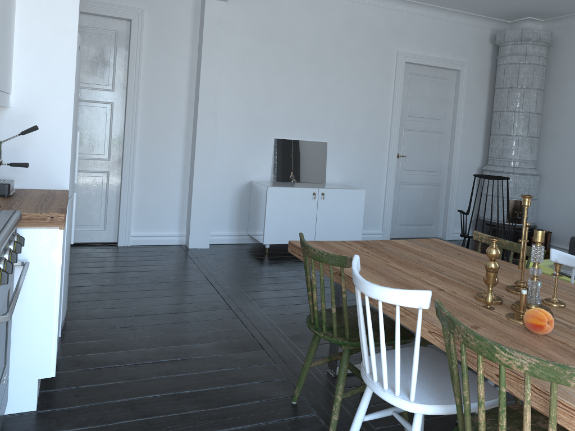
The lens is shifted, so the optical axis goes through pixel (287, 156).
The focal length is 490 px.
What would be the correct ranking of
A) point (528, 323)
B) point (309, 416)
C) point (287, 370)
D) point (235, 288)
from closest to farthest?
point (528, 323) → point (309, 416) → point (287, 370) → point (235, 288)

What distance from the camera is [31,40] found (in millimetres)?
2763

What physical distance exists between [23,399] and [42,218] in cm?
80

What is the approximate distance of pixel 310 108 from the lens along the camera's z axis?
5.94m

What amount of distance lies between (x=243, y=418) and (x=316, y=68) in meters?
4.36

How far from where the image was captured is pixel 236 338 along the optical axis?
310cm

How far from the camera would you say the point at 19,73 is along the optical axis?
275 centimetres

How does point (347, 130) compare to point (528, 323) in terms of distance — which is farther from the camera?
point (347, 130)

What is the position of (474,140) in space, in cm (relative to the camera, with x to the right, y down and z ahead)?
(263, -23, 696)

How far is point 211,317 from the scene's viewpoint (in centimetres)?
340

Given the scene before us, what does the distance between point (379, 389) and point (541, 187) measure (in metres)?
5.92

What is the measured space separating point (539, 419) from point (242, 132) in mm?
4396

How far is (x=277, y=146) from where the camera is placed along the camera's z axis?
5790 mm

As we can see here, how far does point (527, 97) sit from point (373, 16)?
2.30 m

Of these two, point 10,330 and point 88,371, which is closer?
point 10,330

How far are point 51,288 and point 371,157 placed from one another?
4.69m

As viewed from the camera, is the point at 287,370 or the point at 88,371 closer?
the point at 88,371

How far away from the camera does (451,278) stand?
2.21 m

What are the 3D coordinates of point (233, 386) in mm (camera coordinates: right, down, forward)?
(-275, 1169, 2513)

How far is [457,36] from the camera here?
22.1 feet

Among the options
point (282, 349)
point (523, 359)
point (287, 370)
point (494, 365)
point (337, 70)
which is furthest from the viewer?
point (337, 70)

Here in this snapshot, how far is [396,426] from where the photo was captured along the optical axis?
2.26 meters

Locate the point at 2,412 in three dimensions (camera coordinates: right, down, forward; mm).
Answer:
(-1132, 1016, 1964)
